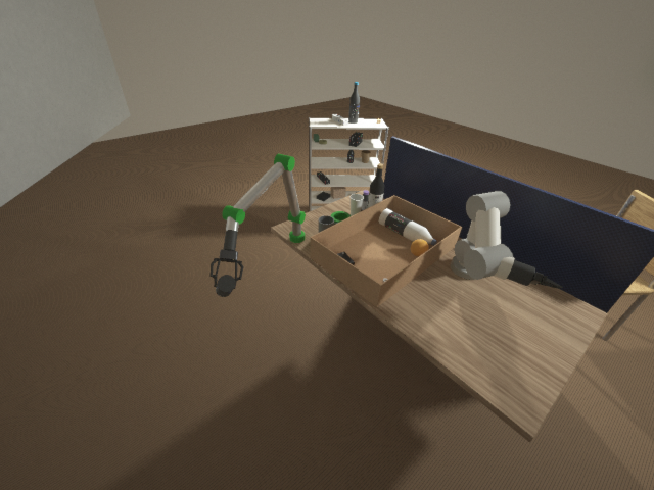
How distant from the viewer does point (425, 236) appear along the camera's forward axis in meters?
1.542

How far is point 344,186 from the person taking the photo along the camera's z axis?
2868mm

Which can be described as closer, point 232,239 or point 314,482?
point 232,239

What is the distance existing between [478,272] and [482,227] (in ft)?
0.606

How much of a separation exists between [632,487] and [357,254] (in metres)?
1.573

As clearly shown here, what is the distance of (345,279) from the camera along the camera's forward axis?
1343mm

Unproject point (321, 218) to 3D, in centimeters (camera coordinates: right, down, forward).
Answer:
(-2.8, -13.0, 161.5)

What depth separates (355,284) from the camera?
1309mm

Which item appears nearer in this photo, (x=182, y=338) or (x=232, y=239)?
(x=232, y=239)

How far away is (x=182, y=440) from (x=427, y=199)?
1.806 meters

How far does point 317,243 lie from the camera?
139.5cm

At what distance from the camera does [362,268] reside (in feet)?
4.718

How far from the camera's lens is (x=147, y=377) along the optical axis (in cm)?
174.4

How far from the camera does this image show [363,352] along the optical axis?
191.3 centimetres

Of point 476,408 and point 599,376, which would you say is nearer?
point 476,408

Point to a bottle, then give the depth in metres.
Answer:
(405,227), 1.591 metres

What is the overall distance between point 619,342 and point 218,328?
252.6cm

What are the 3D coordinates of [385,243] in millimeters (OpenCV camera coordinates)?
(290, -8, 1597)
